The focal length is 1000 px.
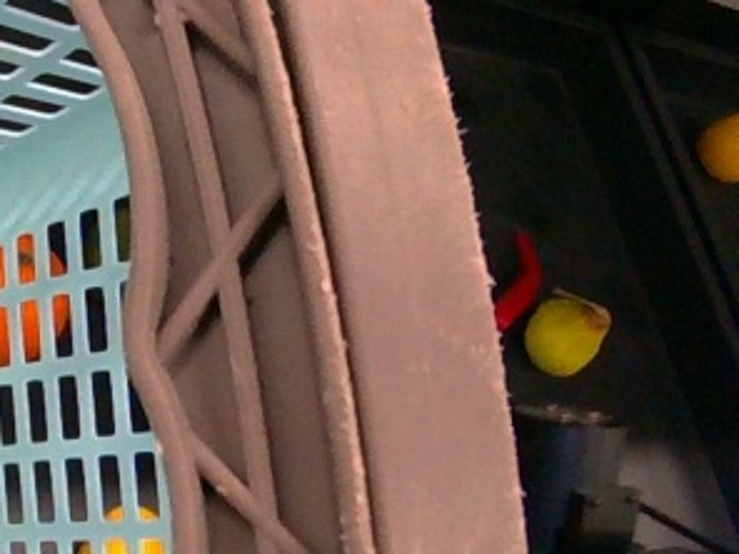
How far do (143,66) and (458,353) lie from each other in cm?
3.4

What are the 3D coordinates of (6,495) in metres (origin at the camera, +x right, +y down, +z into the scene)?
(-0.126, 0.075, 0.329)

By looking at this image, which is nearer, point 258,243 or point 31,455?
point 258,243

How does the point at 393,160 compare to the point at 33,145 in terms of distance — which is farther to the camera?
the point at 33,145

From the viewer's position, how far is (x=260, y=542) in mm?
69

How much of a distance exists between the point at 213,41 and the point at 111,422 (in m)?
0.255

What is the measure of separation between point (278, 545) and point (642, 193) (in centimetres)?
116.2

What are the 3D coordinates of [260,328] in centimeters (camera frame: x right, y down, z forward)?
(-0.8, 0.4, 7.4)

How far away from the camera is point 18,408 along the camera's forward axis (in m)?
0.328

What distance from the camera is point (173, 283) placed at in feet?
0.252

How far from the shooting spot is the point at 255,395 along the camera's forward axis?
0.234 ft

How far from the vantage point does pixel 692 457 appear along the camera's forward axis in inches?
41.28

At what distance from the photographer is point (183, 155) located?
0.255ft

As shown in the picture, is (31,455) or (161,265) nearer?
(161,265)

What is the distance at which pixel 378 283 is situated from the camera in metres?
0.071

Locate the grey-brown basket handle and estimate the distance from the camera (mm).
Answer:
(315,373), 71 mm

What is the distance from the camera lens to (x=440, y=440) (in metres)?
0.071

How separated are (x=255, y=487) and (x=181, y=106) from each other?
0.097ft
